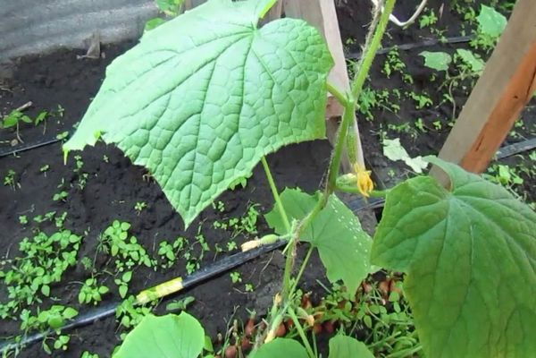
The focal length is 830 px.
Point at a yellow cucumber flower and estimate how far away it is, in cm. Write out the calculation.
Pixel: (364, 180)
Opposite edges: (358, 164), (368, 196)
Span in pixels = √((368 − 358)² + (196 − 164)²) = 34 px
Actual span ≈ 3.3 cm
Depth = focal length × actual span ÷ span in pixels = 830 × 3.3 ÷ 34 = 80.6 cm
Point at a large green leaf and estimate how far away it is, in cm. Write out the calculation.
Pixel: (330, 235)
Opposite edges: (283, 191), (368, 273)
Span in pixels = √((368 − 283)² + (273 − 191)²) = 118 px
Actual span ≈ 14.6 cm
Depth = focal length × actual span ÷ span in pixels = 830 × 14.6 ÷ 118 = 102.7 cm
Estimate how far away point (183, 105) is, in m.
0.727
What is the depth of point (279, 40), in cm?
74.8
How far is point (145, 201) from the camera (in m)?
1.302
